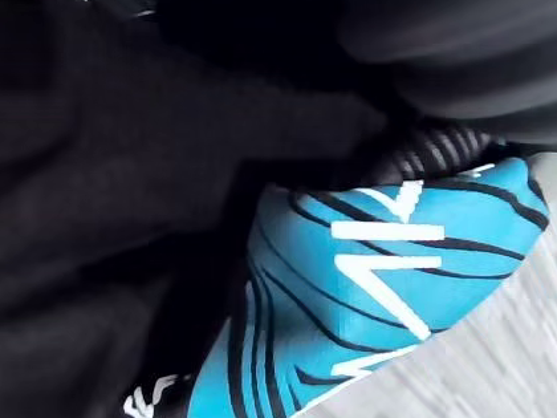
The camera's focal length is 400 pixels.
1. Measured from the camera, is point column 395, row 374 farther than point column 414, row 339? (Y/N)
Y.
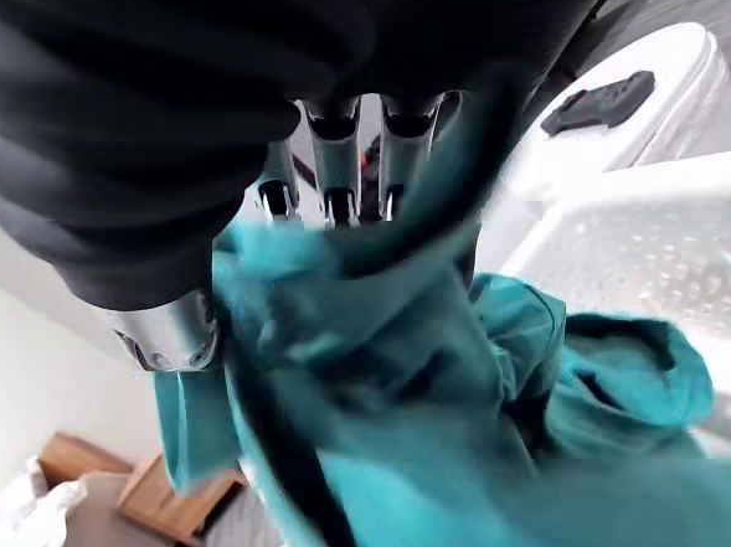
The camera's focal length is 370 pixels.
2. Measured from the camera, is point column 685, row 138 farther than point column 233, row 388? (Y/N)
Y.
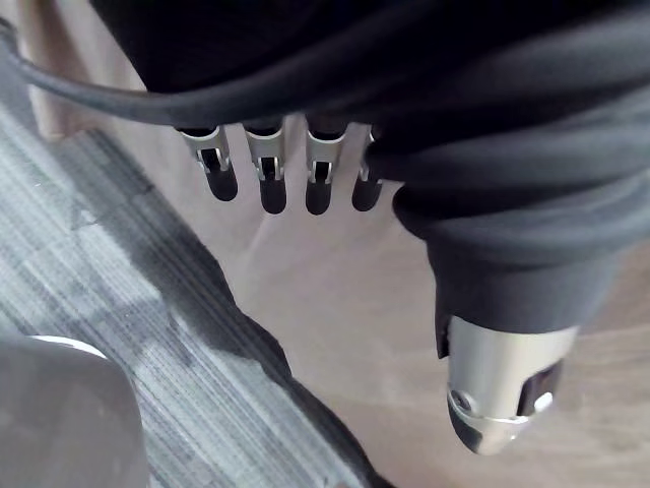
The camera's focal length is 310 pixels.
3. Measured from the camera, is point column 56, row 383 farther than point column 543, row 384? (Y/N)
Y.
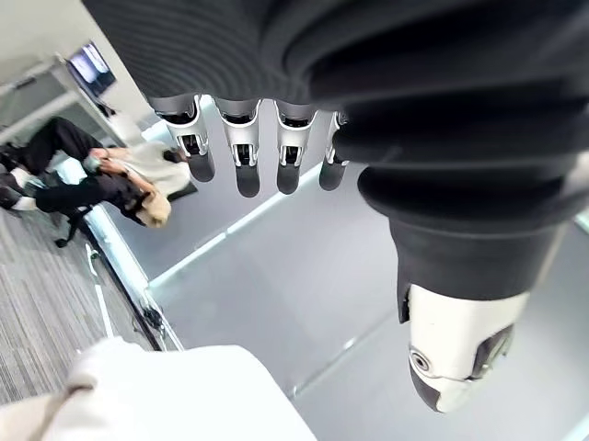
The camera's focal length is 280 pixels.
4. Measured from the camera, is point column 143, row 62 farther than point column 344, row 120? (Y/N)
Y.
